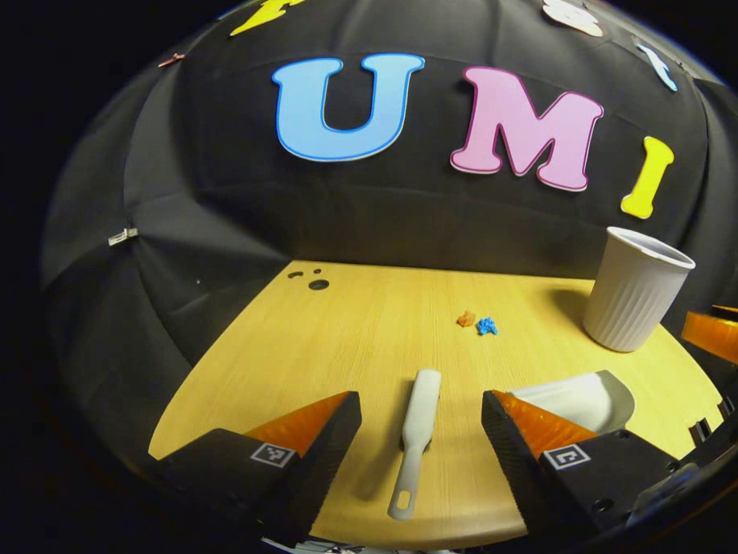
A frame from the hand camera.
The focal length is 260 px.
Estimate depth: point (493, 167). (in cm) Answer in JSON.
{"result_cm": 47.7}
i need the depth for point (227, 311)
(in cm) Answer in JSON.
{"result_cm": 62.0}
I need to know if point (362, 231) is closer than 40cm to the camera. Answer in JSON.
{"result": false}
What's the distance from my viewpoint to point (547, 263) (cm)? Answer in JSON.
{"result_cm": 58.9}
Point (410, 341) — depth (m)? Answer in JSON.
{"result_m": 0.447}
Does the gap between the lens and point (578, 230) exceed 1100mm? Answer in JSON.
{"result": false}
